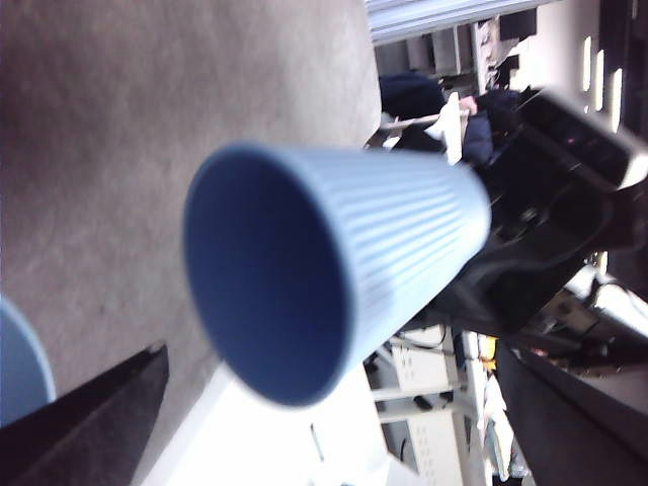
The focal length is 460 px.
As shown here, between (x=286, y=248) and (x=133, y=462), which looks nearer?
(x=133, y=462)

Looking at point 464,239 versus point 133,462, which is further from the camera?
point 464,239

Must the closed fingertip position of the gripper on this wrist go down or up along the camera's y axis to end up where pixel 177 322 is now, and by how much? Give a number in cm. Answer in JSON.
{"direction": "down", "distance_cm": 2.4}

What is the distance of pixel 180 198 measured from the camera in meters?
0.324

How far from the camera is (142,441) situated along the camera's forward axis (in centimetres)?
10.9

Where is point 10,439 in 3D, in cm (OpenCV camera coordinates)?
(-5.4, 3.3, 7.8)

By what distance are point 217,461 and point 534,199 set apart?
28.8cm

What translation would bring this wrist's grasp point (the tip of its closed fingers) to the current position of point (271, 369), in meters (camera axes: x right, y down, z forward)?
(-0.019, 0.007, 0.012)

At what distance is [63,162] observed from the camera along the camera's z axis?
0.787 feet

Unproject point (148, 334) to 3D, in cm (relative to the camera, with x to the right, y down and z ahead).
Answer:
(-11.5, 5.7, 29.0)

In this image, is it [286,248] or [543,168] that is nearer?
[286,248]

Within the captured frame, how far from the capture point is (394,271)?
121 mm

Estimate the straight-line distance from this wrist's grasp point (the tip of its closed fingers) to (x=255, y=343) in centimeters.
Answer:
3.0

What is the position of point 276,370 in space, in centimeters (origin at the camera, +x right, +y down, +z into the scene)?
(-1.6, 3.7, 13.5)

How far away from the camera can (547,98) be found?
0.239 meters

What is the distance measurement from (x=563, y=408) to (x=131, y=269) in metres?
0.252

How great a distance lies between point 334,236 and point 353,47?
26.68 inches

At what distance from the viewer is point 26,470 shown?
0.240 feet

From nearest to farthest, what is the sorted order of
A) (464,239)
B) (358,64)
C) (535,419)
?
(535,419), (464,239), (358,64)

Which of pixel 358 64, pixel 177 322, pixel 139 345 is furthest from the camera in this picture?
pixel 358 64

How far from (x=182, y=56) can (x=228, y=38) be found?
6.9 cm

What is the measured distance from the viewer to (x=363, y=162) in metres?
0.129

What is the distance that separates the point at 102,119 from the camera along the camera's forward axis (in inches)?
10.40

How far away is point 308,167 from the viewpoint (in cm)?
10.7

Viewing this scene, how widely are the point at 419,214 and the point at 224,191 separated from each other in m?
0.058

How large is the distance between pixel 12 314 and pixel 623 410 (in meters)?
0.177

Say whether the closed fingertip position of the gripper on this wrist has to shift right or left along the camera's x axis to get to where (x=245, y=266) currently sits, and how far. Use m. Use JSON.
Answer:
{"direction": "left", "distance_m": 0.028}
